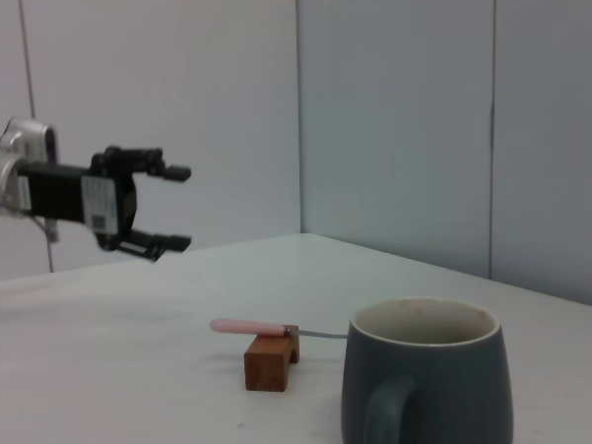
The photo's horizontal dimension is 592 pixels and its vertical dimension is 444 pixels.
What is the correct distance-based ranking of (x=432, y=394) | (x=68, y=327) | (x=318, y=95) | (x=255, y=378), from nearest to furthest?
(x=432, y=394) < (x=255, y=378) < (x=68, y=327) < (x=318, y=95)

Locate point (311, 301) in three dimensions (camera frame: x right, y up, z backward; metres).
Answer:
(0.017, -0.087, -0.645)

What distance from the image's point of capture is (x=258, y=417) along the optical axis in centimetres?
39.9

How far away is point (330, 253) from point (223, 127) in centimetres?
25.4

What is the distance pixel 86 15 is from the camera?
30.90 inches

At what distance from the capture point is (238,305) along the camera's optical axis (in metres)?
0.643

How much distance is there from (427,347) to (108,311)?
1.461 feet

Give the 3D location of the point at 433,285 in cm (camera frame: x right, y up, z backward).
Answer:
(16.0, -7.4, -68.8)

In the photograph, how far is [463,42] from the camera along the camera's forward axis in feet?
2.299

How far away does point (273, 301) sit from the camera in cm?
65.0

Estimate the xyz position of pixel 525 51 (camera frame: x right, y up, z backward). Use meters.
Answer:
(0.243, 0.181, -0.635)

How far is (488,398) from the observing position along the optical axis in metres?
0.287

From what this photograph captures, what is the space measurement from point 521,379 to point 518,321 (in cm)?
13.3

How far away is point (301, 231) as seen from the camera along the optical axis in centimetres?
103.5

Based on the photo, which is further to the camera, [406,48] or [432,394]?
[406,48]

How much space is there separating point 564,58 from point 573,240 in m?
0.186

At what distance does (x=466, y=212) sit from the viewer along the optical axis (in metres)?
0.734

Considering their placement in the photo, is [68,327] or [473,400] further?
[68,327]

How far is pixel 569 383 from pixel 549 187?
0.264m

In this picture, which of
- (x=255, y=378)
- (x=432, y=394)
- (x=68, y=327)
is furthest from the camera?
(x=68, y=327)

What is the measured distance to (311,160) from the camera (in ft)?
3.220

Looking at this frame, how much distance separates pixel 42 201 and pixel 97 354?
14.4 centimetres

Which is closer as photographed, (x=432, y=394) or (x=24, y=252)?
(x=432, y=394)
